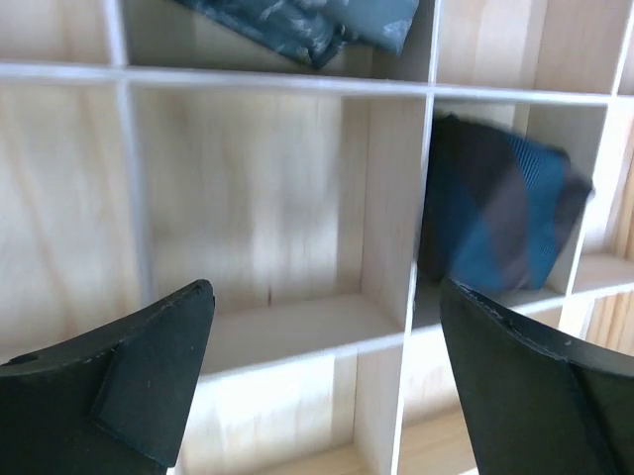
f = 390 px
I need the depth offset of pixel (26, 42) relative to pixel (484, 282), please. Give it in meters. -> -0.05 metres
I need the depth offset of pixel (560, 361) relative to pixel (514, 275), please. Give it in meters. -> -0.11 metres
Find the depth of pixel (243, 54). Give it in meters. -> 0.16 metres
